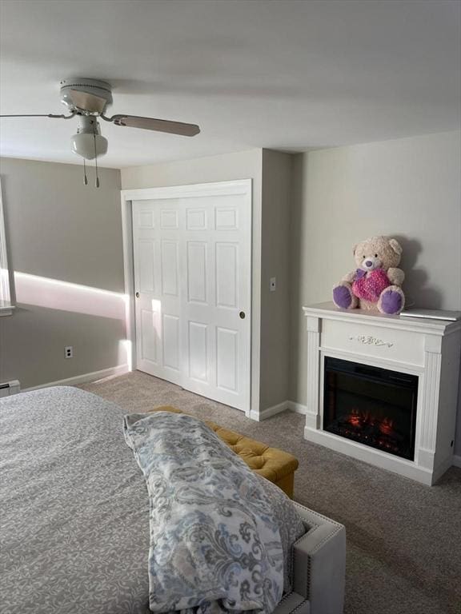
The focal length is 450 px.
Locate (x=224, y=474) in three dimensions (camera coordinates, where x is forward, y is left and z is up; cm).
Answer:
(150, 2, -56)

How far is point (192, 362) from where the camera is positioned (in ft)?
14.9

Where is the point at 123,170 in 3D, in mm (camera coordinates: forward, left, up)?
(4918, 1176, 1501)

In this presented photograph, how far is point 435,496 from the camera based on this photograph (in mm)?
2770

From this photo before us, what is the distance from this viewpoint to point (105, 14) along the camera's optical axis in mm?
1336

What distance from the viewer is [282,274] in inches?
155

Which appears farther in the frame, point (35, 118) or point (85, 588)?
point (35, 118)

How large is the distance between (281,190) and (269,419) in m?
1.99

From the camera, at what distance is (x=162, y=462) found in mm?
1613

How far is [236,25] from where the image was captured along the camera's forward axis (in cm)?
139

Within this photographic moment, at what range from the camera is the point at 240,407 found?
161 inches

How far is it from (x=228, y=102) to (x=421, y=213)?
65.9 inches

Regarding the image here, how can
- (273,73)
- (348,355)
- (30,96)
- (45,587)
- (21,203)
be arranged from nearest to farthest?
(45,587)
(273,73)
(30,96)
(348,355)
(21,203)

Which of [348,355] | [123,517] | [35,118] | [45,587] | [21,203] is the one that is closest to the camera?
[45,587]

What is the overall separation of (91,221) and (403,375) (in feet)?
11.2

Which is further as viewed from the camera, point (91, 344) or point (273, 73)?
point (91, 344)

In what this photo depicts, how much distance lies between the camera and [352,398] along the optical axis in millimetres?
3314

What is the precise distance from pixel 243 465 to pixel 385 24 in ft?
5.09

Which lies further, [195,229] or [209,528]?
[195,229]

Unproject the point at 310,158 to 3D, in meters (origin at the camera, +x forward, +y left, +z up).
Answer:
(3.75, -0.67, 1.25)

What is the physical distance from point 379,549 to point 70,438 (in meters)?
1.66

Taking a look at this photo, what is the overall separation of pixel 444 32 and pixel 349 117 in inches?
44.5

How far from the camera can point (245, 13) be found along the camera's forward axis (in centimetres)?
131
